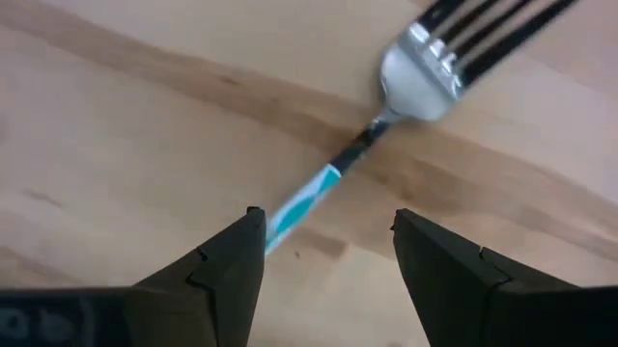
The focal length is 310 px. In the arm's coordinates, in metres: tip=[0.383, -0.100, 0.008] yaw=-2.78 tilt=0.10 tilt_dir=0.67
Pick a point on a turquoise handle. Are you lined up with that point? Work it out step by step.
Turquoise handle: at (293, 213)
Where the gripper would land: (337, 199)
Offset right in the picture ≈ -0.017 m
Offset up in the picture ≈ -0.003 m
Picture right, in the arm's axes = (cos(yaw), sin(yaw)) = (cos(-2.78), sin(-2.78)) = (-0.935, -0.354)
Picture up, in the arm's axes = (-sin(yaw), cos(yaw)) = (0.354, -0.935)
Move = offset right × picture right + offset up × picture up = -0.017 × (-0.935, -0.354) + (-0.003) × (0.354, -0.935) = (0.015, 0.009) m
New position = tip + move = (0.383, -0.100) + (0.015, 0.009) = (0.398, -0.091) m
Length of the move = √(0.015² + 0.009²) = 0.017 m
Lined up (within 0.02 m)? 0.017 < 0.02, so yes
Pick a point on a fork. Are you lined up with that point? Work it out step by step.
Fork: at (435, 66)
Where the gripper would land: (337, 199)
Offset right in the picture ≈ 0.031 m
Offset up in the picture ≈ 0.053 m
Picture right, in the arm's axes = (cos(yaw), sin(yaw)) = (cos(-2.78), sin(-2.78)) = (-0.935, -0.354)
Picture up, in the arm's axes = (-sin(yaw), cos(yaw)) = (0.354, -0.935)
Move = offset right × picture right + offset up × picture up = 0.031 × (-0.935, -0.354) + 0.053 × (0.354, -0.935) = (-0.010, -0.061) m
New position = tip + move = (0.383, -0.100) + (-0.010, -0.061) = (0.373, -0.161) m
Length of the move = √((-0.010)² + (-0.061)²) = 0.062 m
Lined up (within 0.02 m)? 0.062 ≥ 0.02, so no
